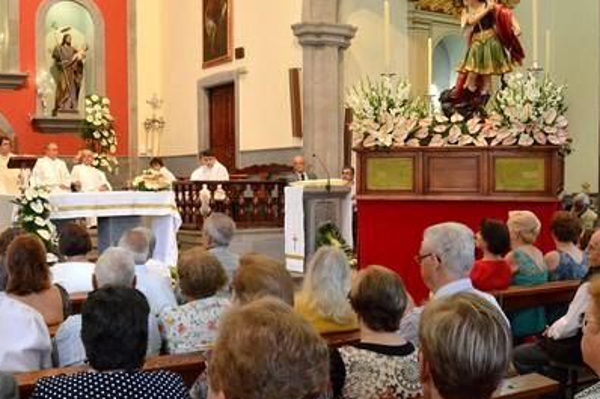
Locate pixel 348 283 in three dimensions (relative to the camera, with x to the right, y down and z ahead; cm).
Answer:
(19, 33, 358)

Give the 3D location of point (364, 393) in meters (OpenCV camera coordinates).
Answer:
(0.20, 0.59, 2.78)

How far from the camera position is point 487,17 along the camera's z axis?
839 centimetres

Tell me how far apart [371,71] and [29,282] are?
9.67 meters

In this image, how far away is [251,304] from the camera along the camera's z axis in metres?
1.75

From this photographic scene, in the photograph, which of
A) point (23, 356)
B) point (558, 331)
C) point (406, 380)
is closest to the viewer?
point (406, 380)

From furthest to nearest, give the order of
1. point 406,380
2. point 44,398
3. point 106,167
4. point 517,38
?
point 106,167 > point 517,38 > point 406,380 > point 44,398

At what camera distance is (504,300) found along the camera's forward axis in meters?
4.74

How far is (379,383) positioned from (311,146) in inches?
379

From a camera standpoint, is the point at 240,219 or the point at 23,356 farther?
the point at 240,219

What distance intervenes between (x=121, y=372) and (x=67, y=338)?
113cm

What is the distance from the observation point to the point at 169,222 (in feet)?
29.3

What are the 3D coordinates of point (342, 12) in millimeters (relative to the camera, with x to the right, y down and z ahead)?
(579, -2530, 12663)

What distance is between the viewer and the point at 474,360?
1.86 meters

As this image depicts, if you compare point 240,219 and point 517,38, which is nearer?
point 517,38

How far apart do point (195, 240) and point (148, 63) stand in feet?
16.9

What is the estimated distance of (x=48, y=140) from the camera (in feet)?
47.6

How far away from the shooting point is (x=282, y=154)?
13030mm

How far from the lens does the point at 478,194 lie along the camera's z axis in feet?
25.7

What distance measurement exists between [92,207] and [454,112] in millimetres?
3367

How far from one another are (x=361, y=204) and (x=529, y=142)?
5.75 feet

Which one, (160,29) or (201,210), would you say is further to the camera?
(160,29)

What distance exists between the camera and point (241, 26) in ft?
44.9
